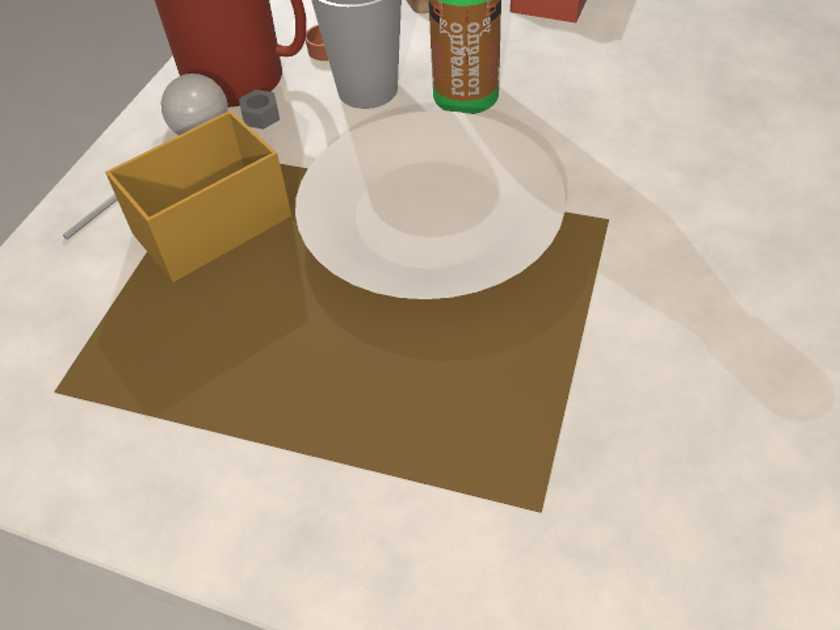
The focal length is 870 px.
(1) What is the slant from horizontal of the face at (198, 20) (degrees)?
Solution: 89
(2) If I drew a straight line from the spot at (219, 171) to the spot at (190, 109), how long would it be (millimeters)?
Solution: 62
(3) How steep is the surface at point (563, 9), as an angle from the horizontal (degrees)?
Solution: 90
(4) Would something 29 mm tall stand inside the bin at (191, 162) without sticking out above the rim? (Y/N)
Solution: Y.
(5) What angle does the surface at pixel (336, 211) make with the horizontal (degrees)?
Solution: 22
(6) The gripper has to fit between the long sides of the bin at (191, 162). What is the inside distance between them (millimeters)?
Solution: 64
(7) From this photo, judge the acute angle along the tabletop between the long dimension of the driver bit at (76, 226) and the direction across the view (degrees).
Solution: 55
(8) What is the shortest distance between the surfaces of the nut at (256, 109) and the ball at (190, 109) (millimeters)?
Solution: 11
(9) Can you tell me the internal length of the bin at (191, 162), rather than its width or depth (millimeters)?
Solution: 104
